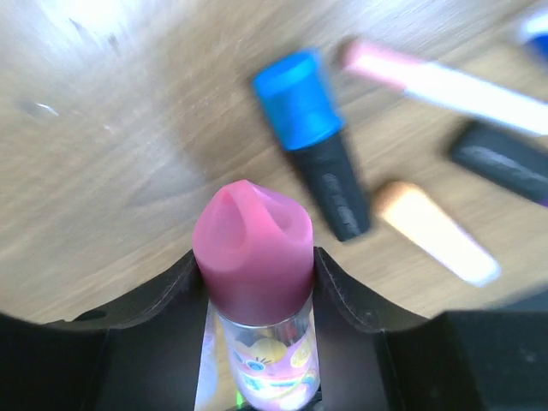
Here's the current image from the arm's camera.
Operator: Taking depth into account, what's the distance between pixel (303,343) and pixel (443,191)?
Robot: approx. 11.8 centimeters
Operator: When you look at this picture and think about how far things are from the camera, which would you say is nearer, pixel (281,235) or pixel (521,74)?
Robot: pixel (281,235)
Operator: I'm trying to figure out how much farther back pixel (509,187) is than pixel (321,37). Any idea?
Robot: approx. 4.9 centimeters
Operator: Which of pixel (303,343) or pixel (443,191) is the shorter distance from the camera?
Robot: pixel (303,343)
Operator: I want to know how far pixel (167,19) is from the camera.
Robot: approx. 11.9 centimeters
